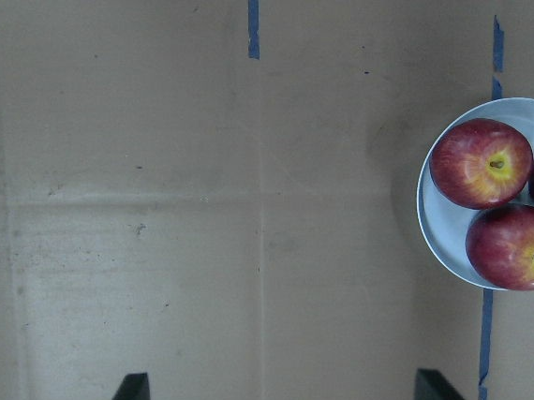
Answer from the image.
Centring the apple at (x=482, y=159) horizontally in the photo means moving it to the left.
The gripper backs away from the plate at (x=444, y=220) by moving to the left.
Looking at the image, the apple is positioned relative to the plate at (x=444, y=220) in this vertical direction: up.
